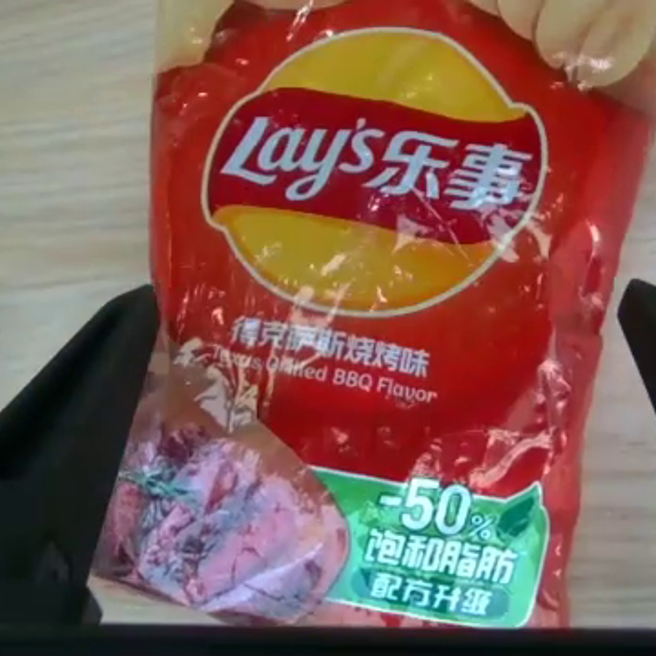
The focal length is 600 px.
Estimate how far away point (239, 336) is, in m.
0.150
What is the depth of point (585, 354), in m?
0.158
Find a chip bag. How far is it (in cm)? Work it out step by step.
Position in the image: (401, 143)
Edges: (154, 276), (600, 326)
Span in pixels = √((600 - 154)² + (326 - 276)²) = 449 px
True span ≈ 11.8 cm
Distance from the camera = focal length × true span / span in pixels = 600 × 11.8 / 449 = 15.8 cm
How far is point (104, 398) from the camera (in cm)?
9.3
